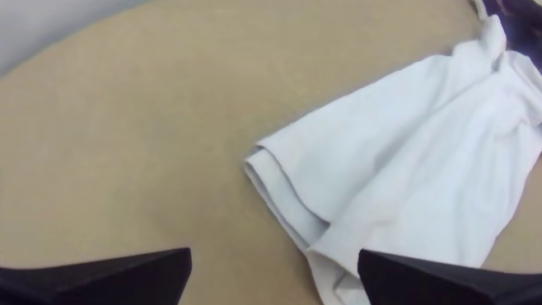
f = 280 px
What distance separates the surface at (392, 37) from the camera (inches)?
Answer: That's 14.0 inches.
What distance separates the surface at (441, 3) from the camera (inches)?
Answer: That's 18.5 inches.
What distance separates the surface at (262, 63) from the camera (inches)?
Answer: That's 11.5 inches.
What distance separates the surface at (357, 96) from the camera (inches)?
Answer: That's 11.2 inches.
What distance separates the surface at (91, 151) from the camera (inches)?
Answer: That's 8.8 inches.
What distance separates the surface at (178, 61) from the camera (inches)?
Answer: That's 11.1 inches.
